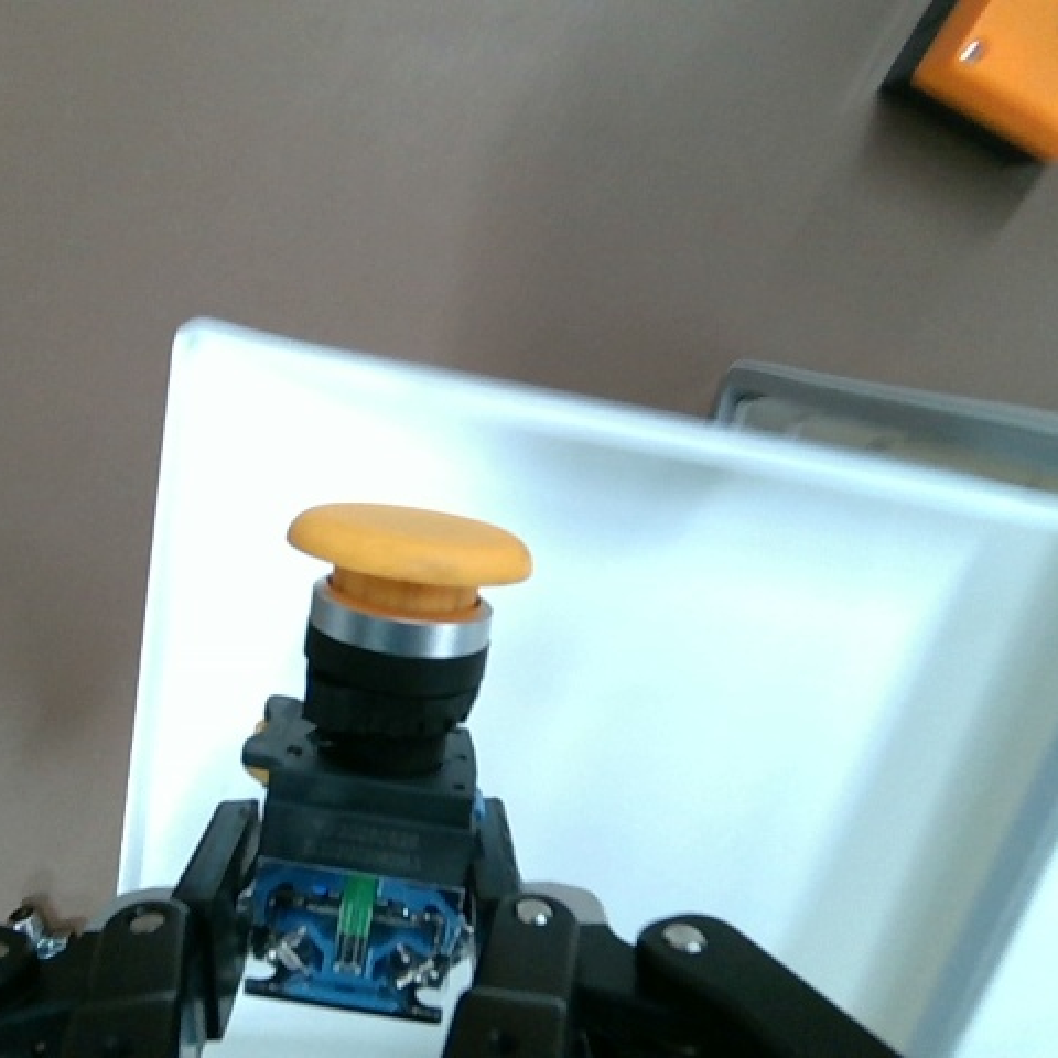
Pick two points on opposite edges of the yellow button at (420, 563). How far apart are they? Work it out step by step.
Physical size ≈ 3.6 cm
Edge pixels: (294, 545), (525, 578)
Size in the image = sqrt((525 - 294)^2 + (578 - 545)^2) = 233 px
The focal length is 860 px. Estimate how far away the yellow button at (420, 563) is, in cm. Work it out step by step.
Depth = focal length * physical size / size in the image = 860 * 3.6 / 233 = 13.3 cm
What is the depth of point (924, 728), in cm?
31.9
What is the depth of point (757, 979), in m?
0.099
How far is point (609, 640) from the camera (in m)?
0.306
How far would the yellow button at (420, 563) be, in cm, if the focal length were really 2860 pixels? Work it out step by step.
Depth = focal length * physical size / size in the image = 2860 * 3.6 / 233 = 44.2 cm
